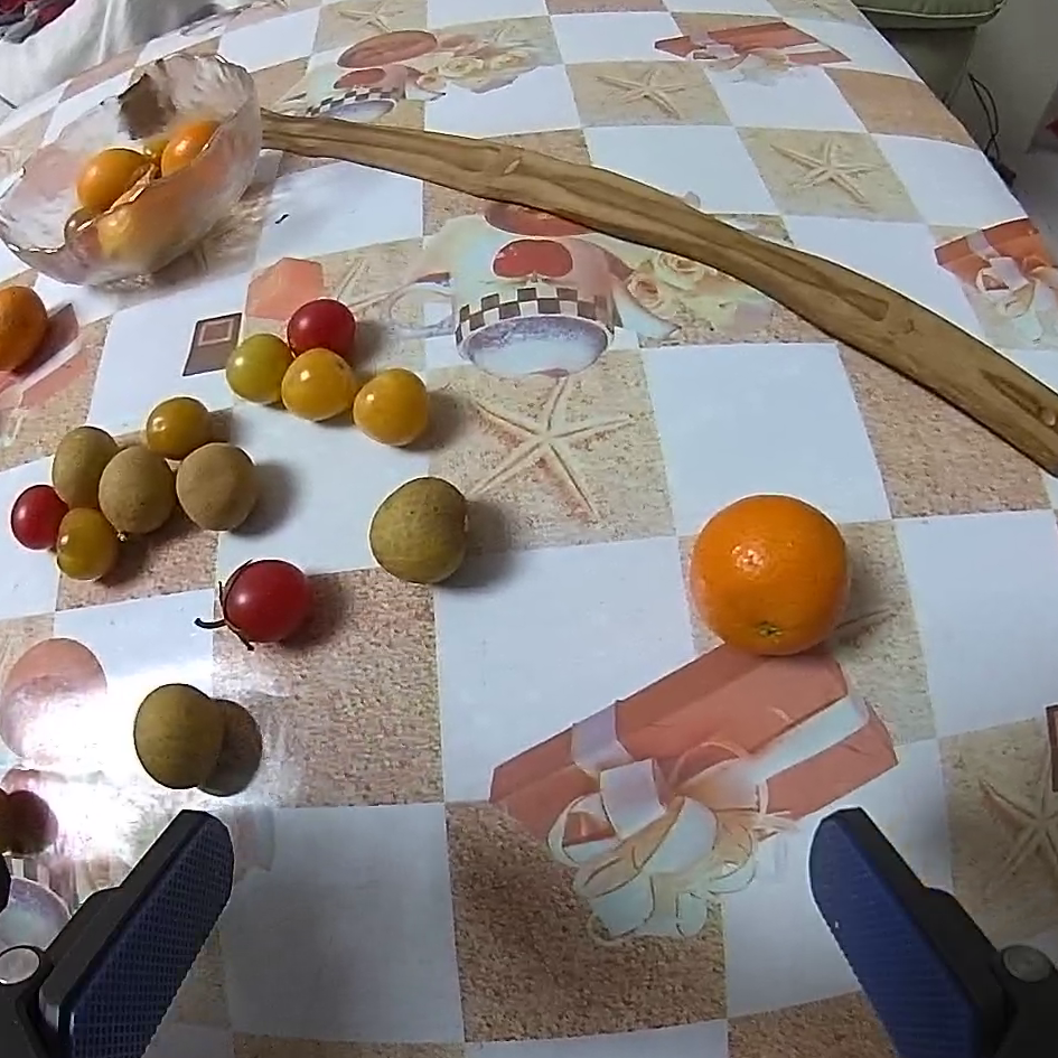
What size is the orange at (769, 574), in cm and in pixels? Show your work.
Actual span ≈ 3.6 cm
Endpoints: (769, 495), (769, 654)
Span in pixels = 654 - 495 = 159 px
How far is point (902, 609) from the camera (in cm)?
16.8
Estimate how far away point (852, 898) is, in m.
0.090
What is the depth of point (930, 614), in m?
0.167
